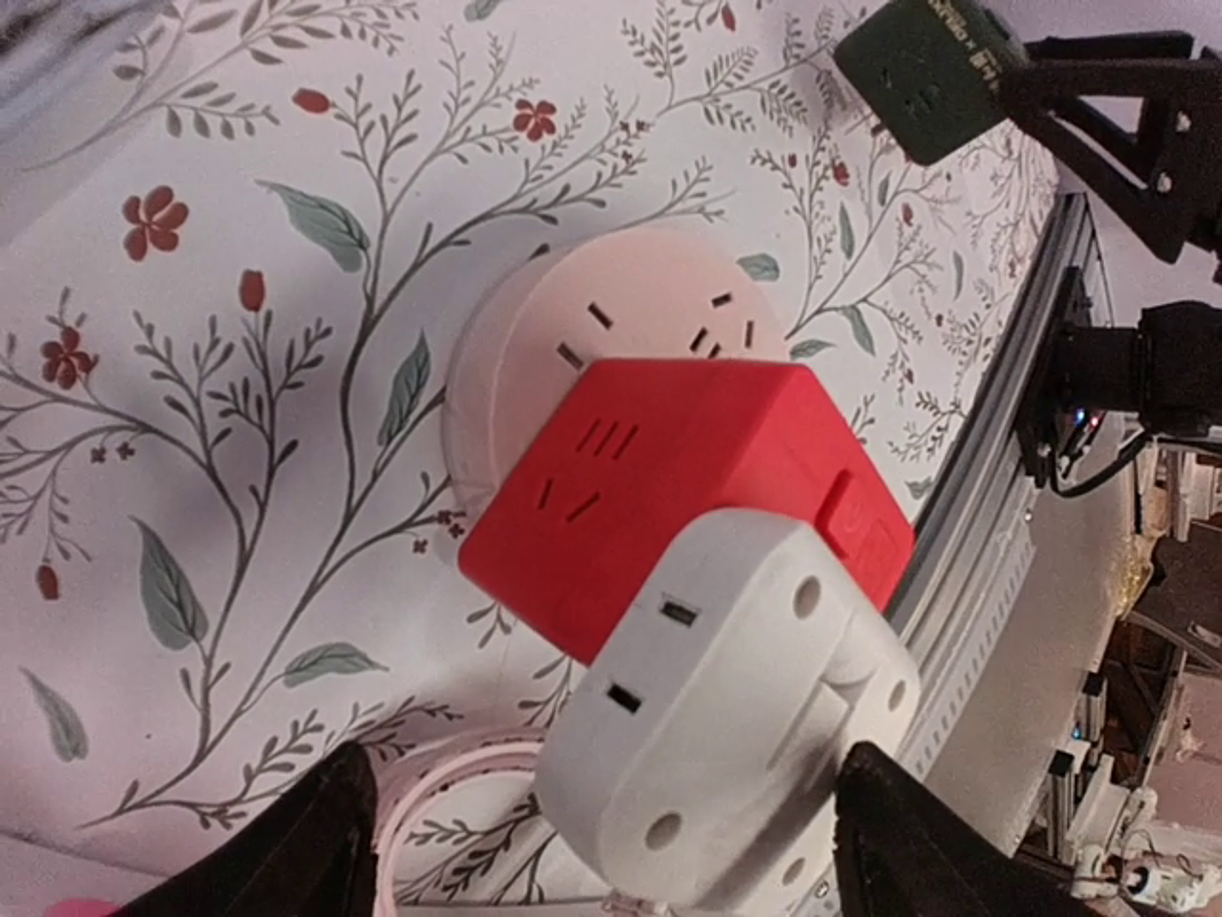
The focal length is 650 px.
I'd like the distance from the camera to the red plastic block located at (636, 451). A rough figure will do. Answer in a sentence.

Its depth is about 118 millimetres.

